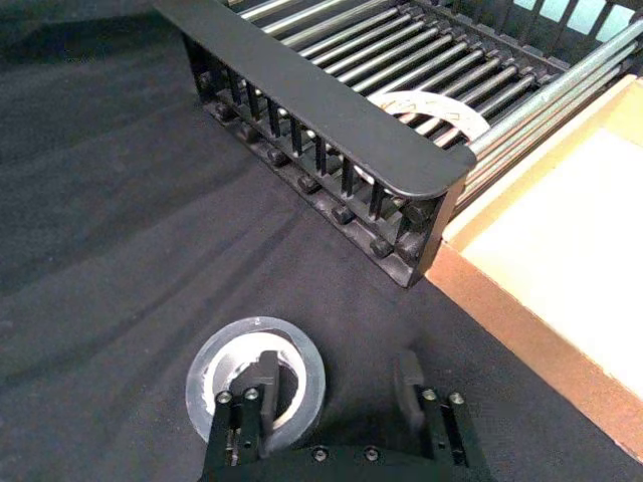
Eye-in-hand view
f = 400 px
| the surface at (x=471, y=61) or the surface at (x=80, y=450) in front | The surface at (x=80, y=450). |
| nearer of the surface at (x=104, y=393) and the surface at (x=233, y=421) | The surface at (x=233, y=421). |
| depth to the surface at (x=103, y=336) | 20.4 cm. |
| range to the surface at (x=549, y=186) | 25.7 cm. |
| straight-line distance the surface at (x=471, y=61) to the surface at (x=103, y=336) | 32.9 cm. |
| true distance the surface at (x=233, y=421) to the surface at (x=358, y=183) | 14.7 cm. |
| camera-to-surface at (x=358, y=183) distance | 23.8 cm. |
